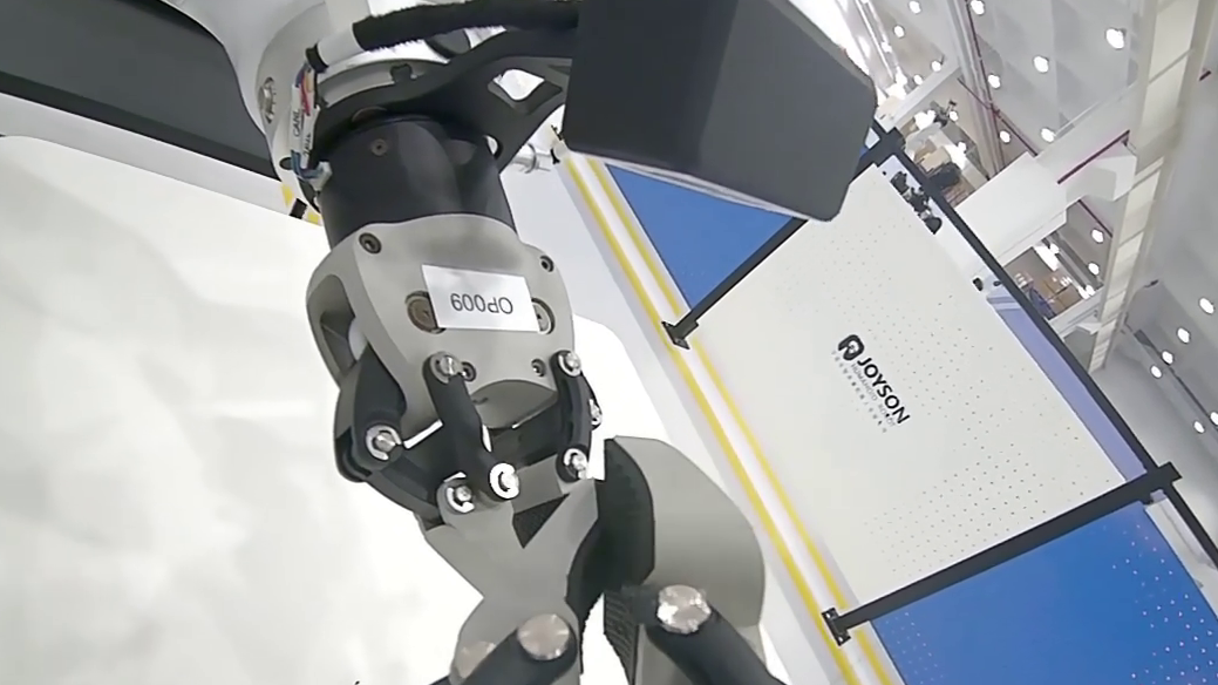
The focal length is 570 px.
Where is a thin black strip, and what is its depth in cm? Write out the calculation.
Location: (1136, 492)
Edge pixels: (831, 629), (1173, 468)
Apparent size = sqrt((1173 - 831)^2 + (629 - 468)^2) = 378 px
True size: about 99.2 cm
Depth = focal length * true size / apparent size = 570 * 99.2 / 378 = 149.6 cm
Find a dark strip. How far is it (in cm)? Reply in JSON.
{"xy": [880, 153], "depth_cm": 163.2}
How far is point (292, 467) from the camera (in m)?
0.33
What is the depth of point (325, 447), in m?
0.35
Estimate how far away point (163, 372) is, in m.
0.30
